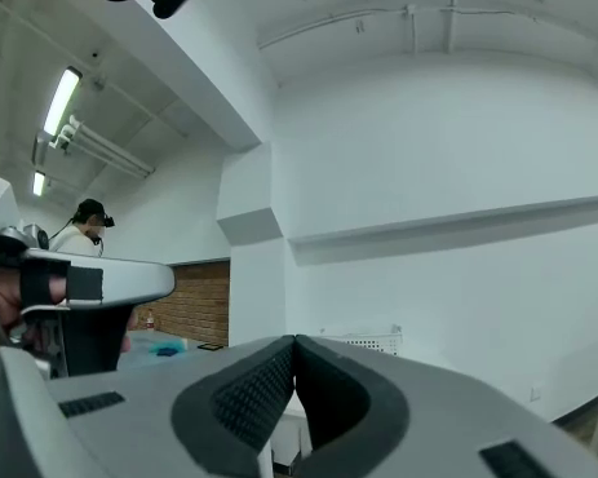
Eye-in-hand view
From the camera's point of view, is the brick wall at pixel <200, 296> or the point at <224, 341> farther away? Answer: brick wall at pixel <200, 296>
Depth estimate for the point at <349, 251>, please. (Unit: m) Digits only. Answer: 1.100
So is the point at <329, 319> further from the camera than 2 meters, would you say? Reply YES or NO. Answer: NO
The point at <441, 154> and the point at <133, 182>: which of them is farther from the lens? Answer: point at <133, 182>
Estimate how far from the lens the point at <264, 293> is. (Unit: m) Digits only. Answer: 1.014
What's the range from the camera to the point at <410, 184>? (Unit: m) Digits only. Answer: 0.914
